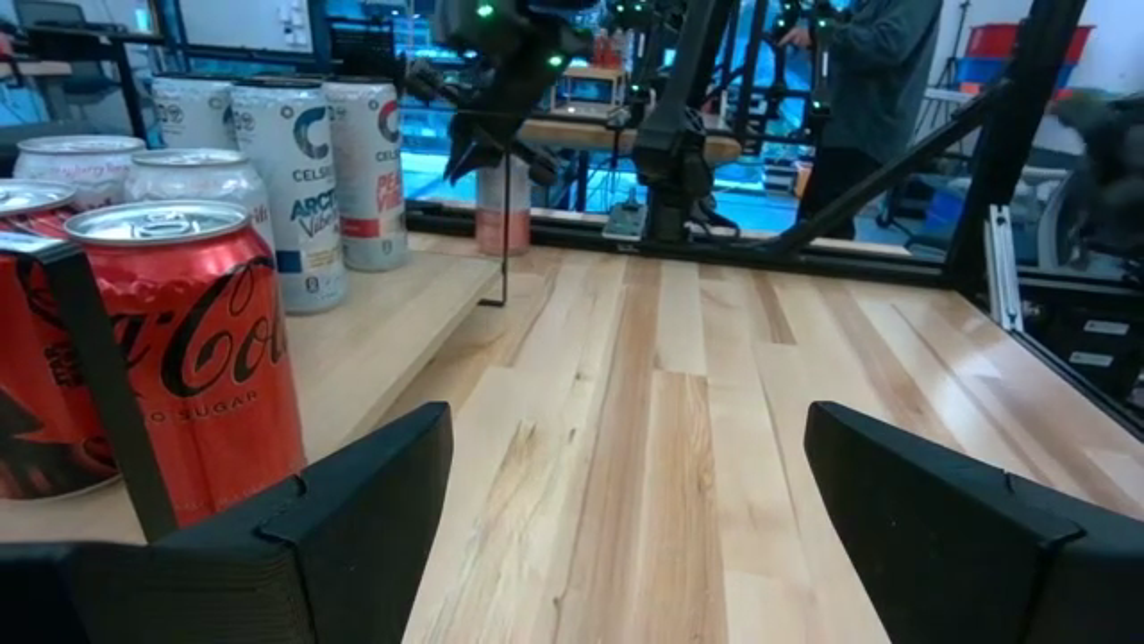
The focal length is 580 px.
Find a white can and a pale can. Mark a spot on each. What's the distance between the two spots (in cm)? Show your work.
White can: pixel (279, 106), depth ≈ 36.1 cm
Pale can: pixel (363, 97), depth ≈ 42.7 cm
Gap across the image ≈ 4.3 cm
Depth gap = 42.7 - 36.1 = 6.6 cm
Distance = √(gap across the image² + depth gap²) = √(4.3² + 6.6²) = 7.9 cm
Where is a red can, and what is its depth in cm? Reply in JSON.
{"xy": [176, 251], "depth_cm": 19.4}
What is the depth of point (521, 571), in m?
0.285
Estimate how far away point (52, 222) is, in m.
0.202
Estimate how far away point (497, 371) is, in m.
0.463
